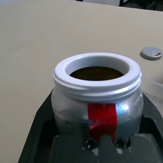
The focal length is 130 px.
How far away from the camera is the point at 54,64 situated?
316mm

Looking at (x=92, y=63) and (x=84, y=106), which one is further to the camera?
(x=92, y=63)

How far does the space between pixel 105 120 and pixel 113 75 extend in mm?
40

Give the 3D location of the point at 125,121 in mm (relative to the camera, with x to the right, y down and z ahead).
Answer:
(24, 21, 72)

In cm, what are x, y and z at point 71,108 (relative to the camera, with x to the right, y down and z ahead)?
(-0.5, 1.5, 7.3)

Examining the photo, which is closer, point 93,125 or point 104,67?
point 93,125

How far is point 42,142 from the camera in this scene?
7.1 cm

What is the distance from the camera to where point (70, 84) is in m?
0.072

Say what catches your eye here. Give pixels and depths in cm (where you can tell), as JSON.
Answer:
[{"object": "bottle", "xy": [98, 92], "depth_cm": 6.9}, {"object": "round grey cap", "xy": [151, 53]}]

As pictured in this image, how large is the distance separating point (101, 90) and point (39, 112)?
44 millimetres

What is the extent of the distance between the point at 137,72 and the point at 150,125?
1.24 inches

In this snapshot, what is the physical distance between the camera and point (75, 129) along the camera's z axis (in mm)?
74

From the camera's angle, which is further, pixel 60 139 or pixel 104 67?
pixel 104 67

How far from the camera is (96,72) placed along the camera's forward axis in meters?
0.105

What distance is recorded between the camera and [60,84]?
0.247ft

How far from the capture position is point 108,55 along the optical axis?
10.1 cm

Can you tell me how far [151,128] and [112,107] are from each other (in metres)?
0.026

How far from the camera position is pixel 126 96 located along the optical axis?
0.073 m
